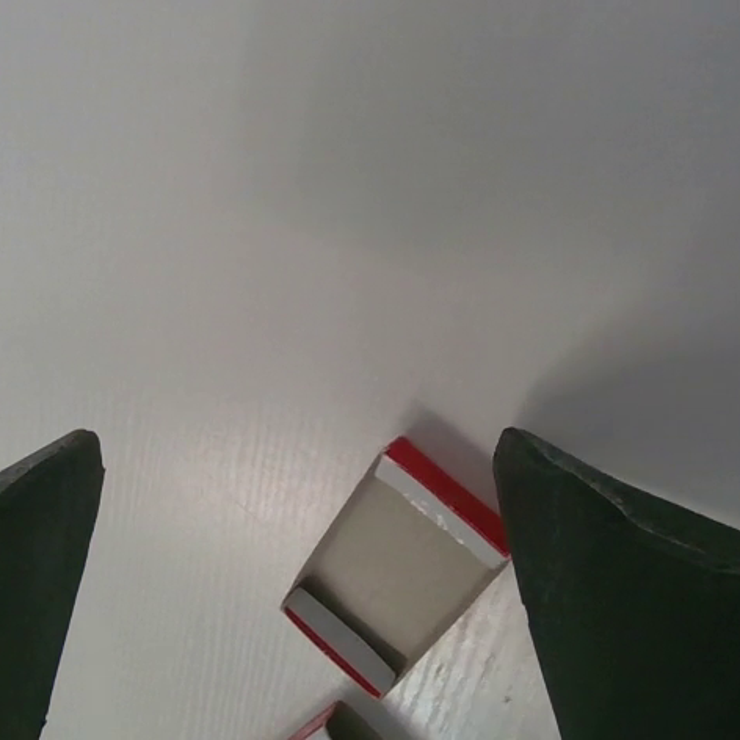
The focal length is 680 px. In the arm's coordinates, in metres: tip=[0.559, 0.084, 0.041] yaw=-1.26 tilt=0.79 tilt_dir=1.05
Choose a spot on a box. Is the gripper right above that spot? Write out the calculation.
Box: at (408, 558)
Going straight down, the gripper lands at: (361, 399)
Offset right in the picture: about 0.017 m
Offset up in the picture: about -0.040 m
Picture right, in the arm's axes = (cos(yaw), sin(yaw)) = (cos(-1.26), sin(-1.26)) = (0.306, -0.952)
Picture up, in the arm's axes = (-sin(yaw), cos(yaw)) = (0.952, 0.306)
Move = offset right * picture right + offset up * picture up = 0.017 * (0.306, -0.952) + (-0.040) * (0.952, 0.306) = (-0.033, -0.028) m
Goal = tip + move = (0.559, 0.084) + (-0.033, -0.028) = (0.526, 0.056) m
Length of the move = sqrt((-0.033)^2 + (-0.028)^2) = 0.043 m
Lined up (within 0.02 m)? 0.043 >= 0.02, so no
